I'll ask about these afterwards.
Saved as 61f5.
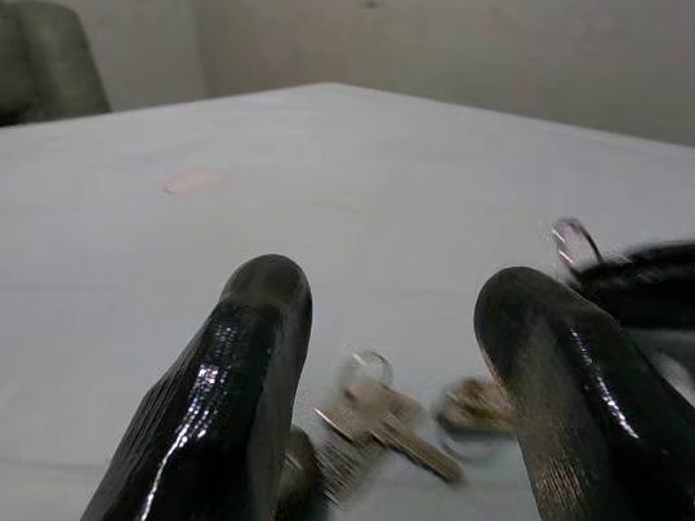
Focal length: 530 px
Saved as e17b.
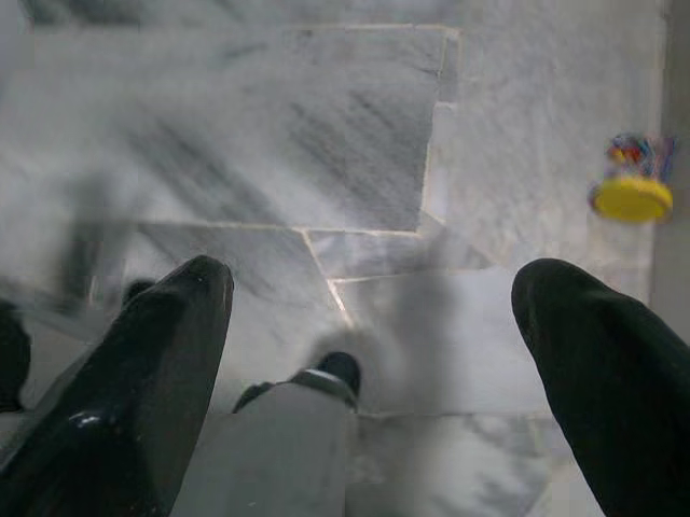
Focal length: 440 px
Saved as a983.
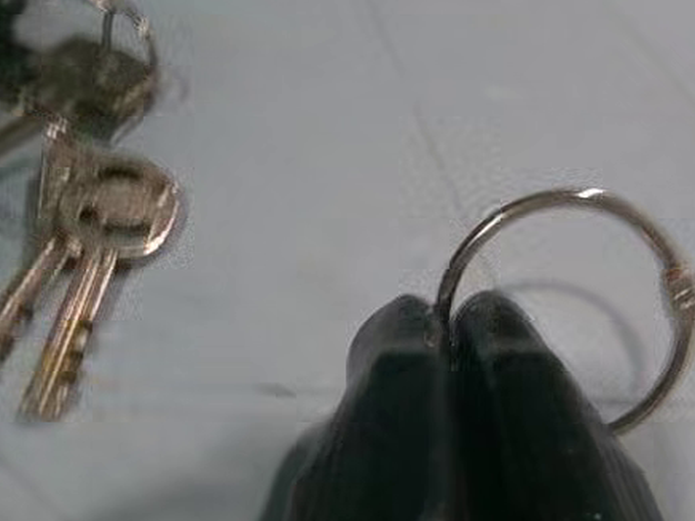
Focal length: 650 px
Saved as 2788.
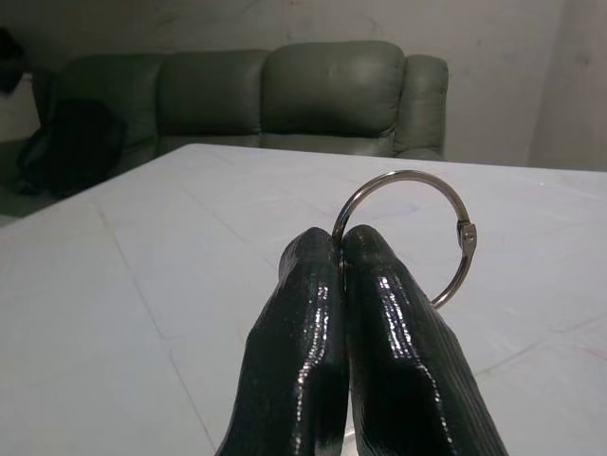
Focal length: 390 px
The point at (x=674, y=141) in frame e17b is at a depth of 583 mm.
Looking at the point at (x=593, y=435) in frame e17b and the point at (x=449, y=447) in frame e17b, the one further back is the point at (x=449, y=447) in frame e17b.
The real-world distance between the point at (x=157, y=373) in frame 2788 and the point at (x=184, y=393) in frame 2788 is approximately 28 mm.
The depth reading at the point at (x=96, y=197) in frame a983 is 136 mm.
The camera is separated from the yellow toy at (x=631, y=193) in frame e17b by 545 mm.
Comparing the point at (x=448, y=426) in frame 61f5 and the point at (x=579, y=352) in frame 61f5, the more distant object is the point at (x=448, y=426) in frame 61f5.
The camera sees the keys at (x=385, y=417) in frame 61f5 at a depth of 202 mm.
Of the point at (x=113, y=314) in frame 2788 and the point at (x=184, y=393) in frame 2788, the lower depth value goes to the point at (x=184, y=393) in frame 2788.
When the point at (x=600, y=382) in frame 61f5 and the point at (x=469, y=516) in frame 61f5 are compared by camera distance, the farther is the point at (x=469, y=516) in frame 61f5.
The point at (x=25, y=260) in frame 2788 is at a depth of 386 mm.
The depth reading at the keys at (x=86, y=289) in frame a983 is 121 mm.
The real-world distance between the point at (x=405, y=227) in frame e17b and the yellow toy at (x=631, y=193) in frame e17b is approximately 286 mm.
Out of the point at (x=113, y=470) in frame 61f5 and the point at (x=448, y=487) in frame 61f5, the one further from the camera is the point at (x=448, y=487) in frame 61f5.
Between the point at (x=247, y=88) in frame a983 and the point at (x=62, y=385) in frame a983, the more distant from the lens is the point at (x=247, y=88) in frame a983.
